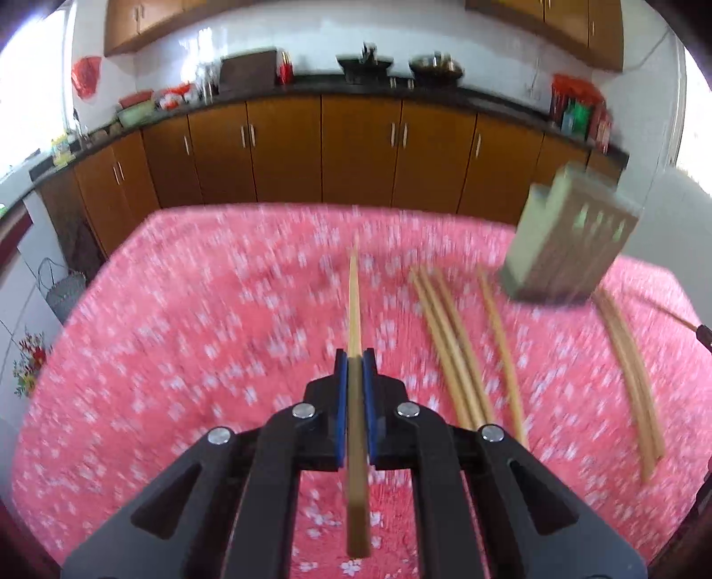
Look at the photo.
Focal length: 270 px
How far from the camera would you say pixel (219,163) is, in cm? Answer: Approximately 129.5 cm.
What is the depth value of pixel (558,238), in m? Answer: Approximately 0.192 m.
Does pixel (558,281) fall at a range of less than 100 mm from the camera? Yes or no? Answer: No.
